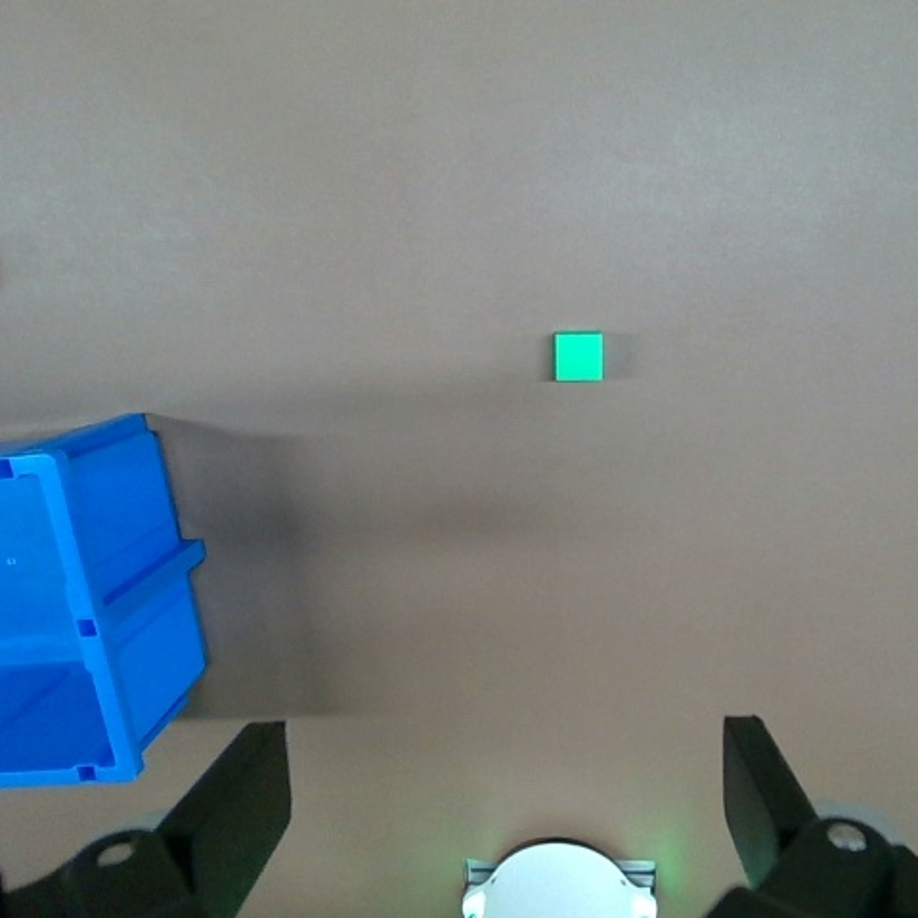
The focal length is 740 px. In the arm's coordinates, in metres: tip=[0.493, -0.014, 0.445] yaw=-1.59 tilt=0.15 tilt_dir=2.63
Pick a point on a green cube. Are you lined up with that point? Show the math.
Green cube: at (578, 349)
Spot straight below the gripper: (574, 402)
Offset right in the picture ≈ 0.004 m
Offset up in the picture ≈ 0.045 m
Picture right, in the arm's axes = (cos(yaw), sin(yaw)) = (cos(-1.59), sin(-1.59)) = (-0.019, -1.000)
Picture up, in the arm's axes = (-sin(yaw), cos(yaw)) = (1.000, -0.019)
Move = offset right × picture right + offset up × picture up = 0.004 × (-0.019, -1.000) + 0.045 × (1.000, -0.019) = (0.045, -0.005) m
New position = tip + move = (0.493, -0.014) + (0.045, -0.005) = (0.538, -0.019) m
Distance to move = √(0.045² + (-0.005)²) = 0.045 m
Lined up (within 0.02 m)? 0.045 ≥ 0.02, so no
